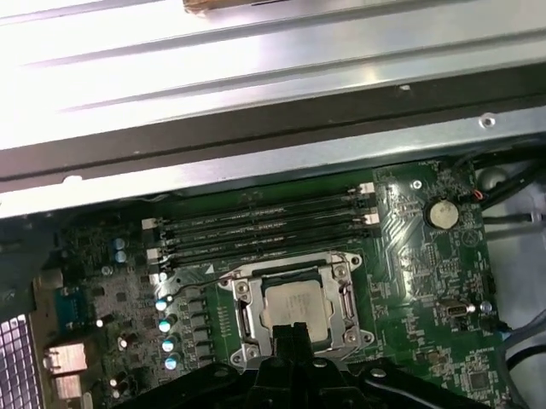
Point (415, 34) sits 266 mm from the camera.
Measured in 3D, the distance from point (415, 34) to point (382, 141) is 228 mm.
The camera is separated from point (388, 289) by 240 mm.
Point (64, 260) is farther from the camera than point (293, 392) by 132 mm.
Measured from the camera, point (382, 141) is 91 mm away.
